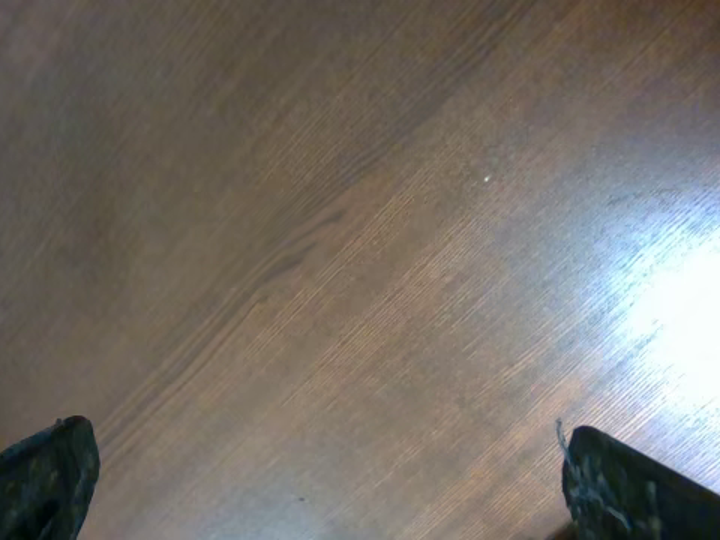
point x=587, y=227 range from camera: 0.377 m
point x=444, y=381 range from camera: 0.402 m
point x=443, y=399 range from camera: 0.405 m
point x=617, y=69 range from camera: 0.360 m
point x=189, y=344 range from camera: 0.418 m
